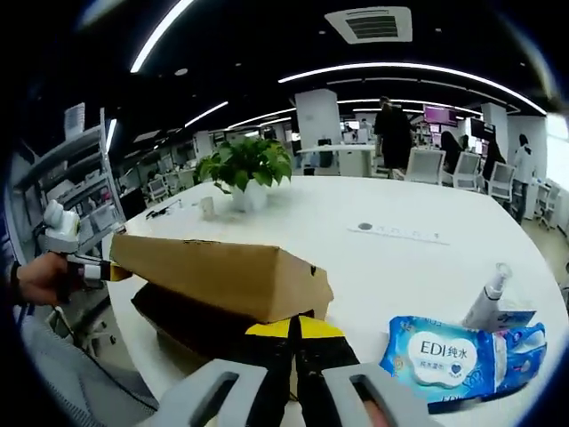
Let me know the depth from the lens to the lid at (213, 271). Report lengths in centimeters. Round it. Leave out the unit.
10
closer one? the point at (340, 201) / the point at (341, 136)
point at (340, 201)
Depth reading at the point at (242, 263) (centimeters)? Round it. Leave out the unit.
10
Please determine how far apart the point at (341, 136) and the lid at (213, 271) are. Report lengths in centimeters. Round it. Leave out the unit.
589
